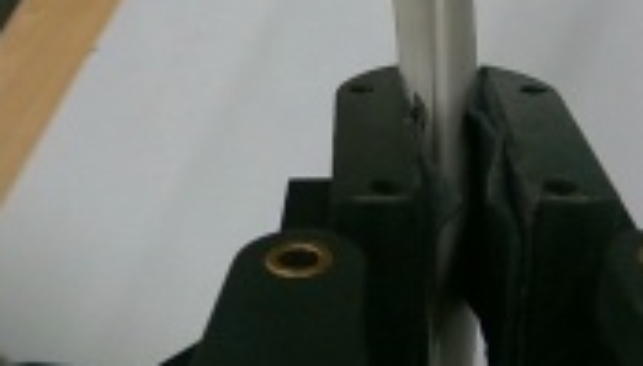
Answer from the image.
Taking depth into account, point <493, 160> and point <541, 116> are 0.4 inches apart.
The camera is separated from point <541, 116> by 3.8 inches.
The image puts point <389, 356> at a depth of 3.4 inches.
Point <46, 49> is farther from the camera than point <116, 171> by 2.7 inches.
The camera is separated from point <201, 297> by 13.8 inches.
